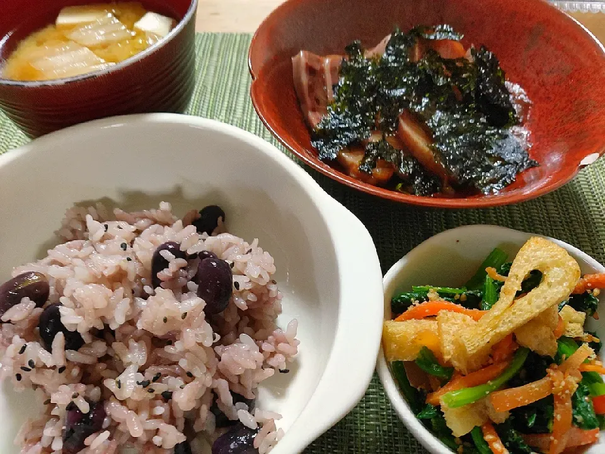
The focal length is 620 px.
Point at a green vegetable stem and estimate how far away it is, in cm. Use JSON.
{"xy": [488, 386], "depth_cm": 20.8}
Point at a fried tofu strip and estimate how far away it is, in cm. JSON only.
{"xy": [527, 303], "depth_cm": 20.5}
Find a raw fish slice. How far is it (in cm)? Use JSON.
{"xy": [315, 83], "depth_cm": 30.0}
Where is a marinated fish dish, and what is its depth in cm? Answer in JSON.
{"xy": [415, 113], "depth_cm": 27.8}
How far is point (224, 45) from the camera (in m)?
0.38
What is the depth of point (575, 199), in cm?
30.0
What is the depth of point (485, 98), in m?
0.29
